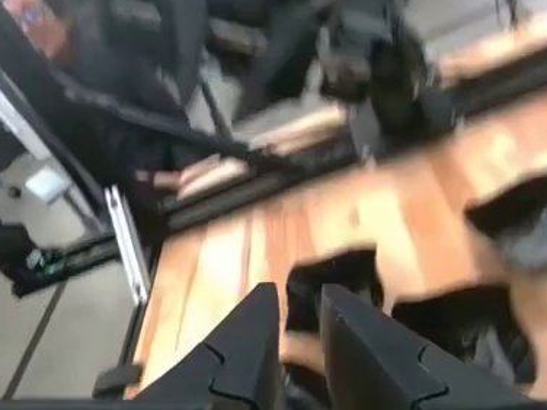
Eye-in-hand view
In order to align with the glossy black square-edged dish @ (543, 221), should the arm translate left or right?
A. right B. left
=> A
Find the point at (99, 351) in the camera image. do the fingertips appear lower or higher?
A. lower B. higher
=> B
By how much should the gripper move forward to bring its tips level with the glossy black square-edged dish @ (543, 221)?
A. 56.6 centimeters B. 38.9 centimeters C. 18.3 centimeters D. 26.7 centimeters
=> D
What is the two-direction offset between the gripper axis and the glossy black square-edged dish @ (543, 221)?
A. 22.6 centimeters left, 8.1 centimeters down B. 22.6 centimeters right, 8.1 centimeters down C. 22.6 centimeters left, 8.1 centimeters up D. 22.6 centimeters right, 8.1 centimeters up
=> B
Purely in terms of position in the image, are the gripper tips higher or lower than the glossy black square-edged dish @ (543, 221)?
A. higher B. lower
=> B
